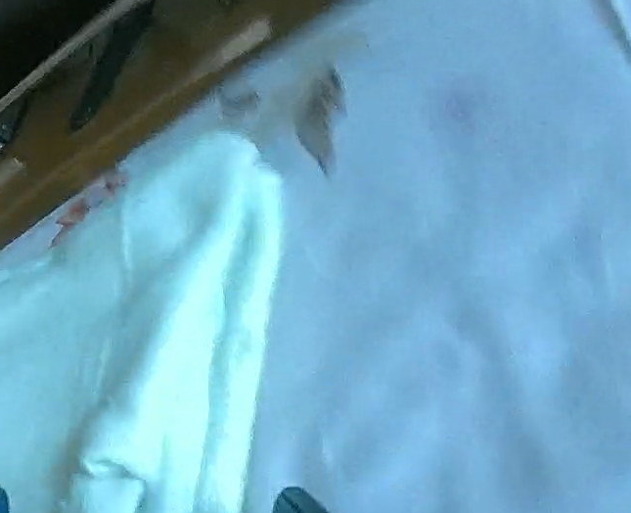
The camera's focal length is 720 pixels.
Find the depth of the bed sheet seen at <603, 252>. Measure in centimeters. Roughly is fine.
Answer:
18
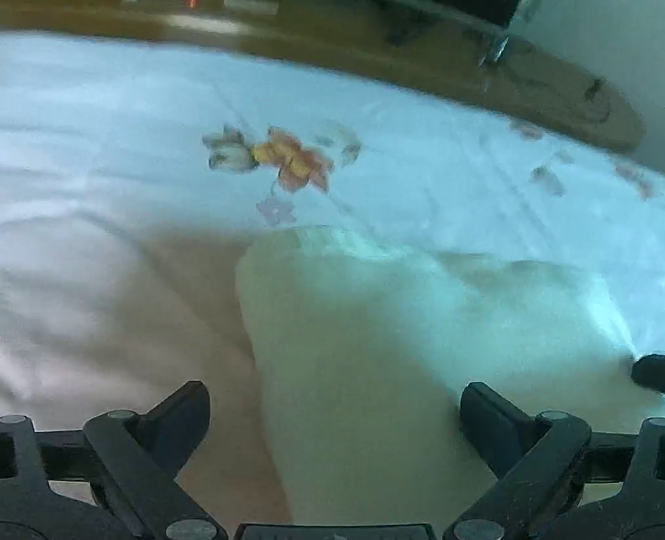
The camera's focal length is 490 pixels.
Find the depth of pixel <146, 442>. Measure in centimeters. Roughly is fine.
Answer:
10
